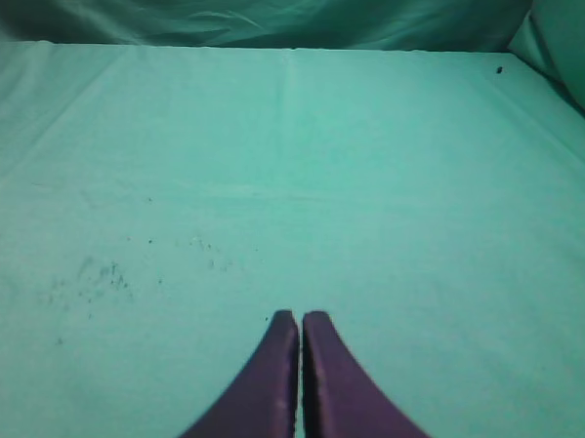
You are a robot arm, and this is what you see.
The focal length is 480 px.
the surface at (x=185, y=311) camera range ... 12 inches
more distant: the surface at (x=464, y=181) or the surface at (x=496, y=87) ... the surface at (x=496, y=87)
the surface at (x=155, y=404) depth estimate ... 10 inches
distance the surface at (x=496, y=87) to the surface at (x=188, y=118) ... 14 inches
